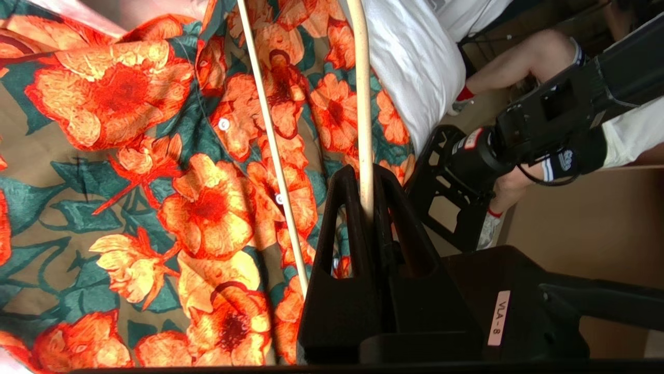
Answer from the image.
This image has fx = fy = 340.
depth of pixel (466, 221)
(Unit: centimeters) It's 56.0 cm away.
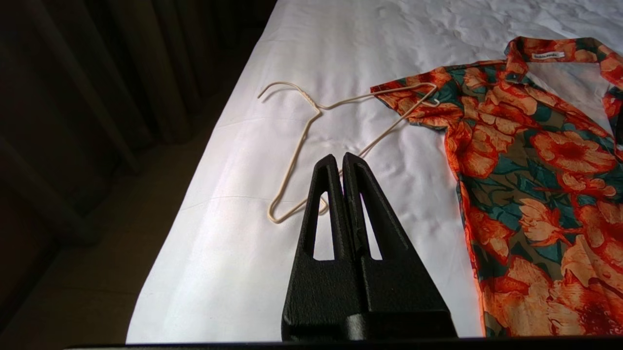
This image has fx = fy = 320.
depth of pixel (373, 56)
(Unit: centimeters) It's 63.5 cm away.
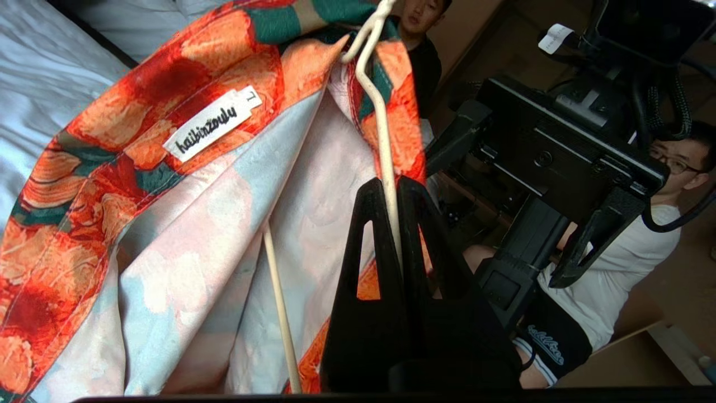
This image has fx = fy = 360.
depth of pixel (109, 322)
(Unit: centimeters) It's 19.7 cm away.
